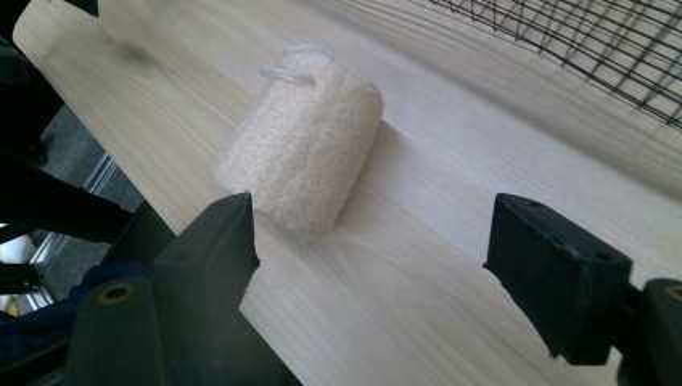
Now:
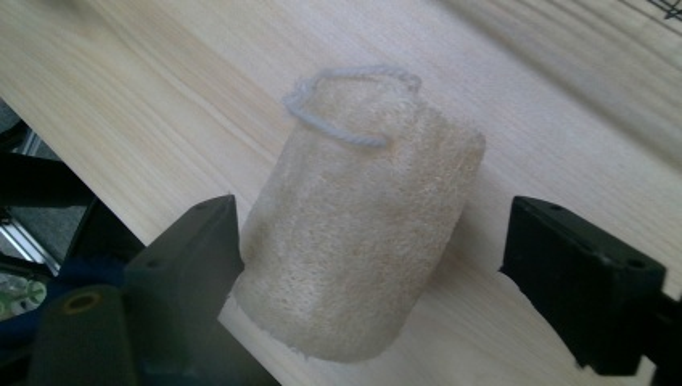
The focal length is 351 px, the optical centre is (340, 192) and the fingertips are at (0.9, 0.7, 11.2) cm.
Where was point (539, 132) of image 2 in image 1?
[431, 104]
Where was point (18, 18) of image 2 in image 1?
[106, 71]
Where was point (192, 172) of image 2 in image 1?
[203, 159]
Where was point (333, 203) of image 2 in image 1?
[277, 112]
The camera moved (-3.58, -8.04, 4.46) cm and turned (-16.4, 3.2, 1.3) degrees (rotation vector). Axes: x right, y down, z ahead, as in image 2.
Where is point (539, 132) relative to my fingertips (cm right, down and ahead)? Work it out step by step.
Match in image 1: (431, 104)
Lens distortion: small
With the camera's turn undone = (431, 104) rotated by (16.4, -3.2, -1.3) degrees = (417, -15)
Parallax in y = -15 - 132 = -147 px
Pixels from centre = -15 - 192 = -207 px
Depth = (focal length * move down - pixels from centre * move ahead) / parallax = (351 * (-8.04) - (-207) * 4.46) / (-147) = (-2822.04 - (-923.22)) / (-147) = -1898.82 / (-147) = 12.9 cm
Right of the camera = (x - centre x) * depth / focal length = (539 - 340) * 12.9 / 351 = 7.3 cm
Down from the camera = (y - centre y) * depth / focal length = (132 - 192) * 12.9 / 351 = -2.2 cm
Offset = (right, down, depth) - fingertips = (7.3, -2.2, 12.9) - (0.9, 0.7, 11.2) = (6.4, -2.9, 1.7) cm
Between the fingers? no
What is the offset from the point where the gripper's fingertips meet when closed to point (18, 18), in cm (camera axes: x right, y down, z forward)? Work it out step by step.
Match in image 1: (106, 71)
Lens distortion: small
With the camera's turn undone = (106, 71) rotated by (16.4, -3.2, -1.3) degrees = (30, -60)
Parallax in y = -60 - 18 = -78 px
Pixels from centre = -60 - 192 = -252 px
Depth = (focal length * move down - pixels from centre * move ahead) / parallax = (351 * (-8.04) - (-252) * 4.46) / (-78) = (-2822.04 - (-1123.92)) / (-78) = -1698.12 / (-78) = 21.8 cm
Right of the camera = (x - centre x) * depth / focal length = (18 - 340) * 21.8 / 351 = -20.0 cm
Down from the camera = (y - centre y) * depth / focal length = (18 - 192) * 21.8 / 351 = -10.8 cm
Offset = (right, down, depth) - fingertips = (-20.0, -10.8, 21.8) - (0.9, 0.7, 11.2) = (-20.9, -11.5, 10.6) cm
Between the fingers? no
